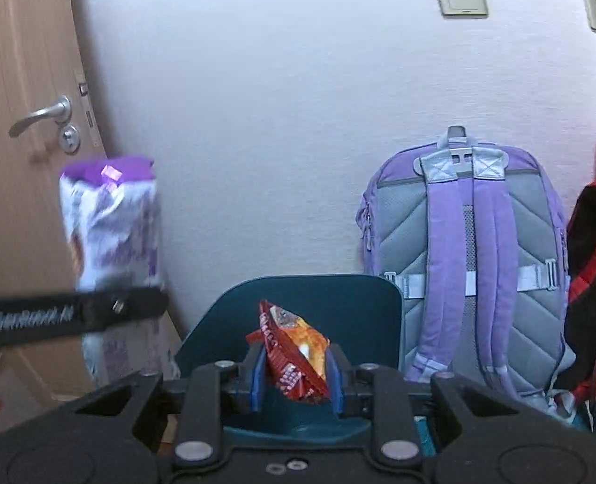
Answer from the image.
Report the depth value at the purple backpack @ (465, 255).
17.8 inches.
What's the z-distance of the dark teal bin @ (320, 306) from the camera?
17.0 inches.
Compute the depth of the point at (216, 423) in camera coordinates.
2.5 inches.
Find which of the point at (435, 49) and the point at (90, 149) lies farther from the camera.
The point at (90, 149).
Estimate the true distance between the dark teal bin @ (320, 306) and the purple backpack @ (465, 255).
8.6 inches.
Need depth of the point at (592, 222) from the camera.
17.0 inches.
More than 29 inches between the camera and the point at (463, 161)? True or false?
False.
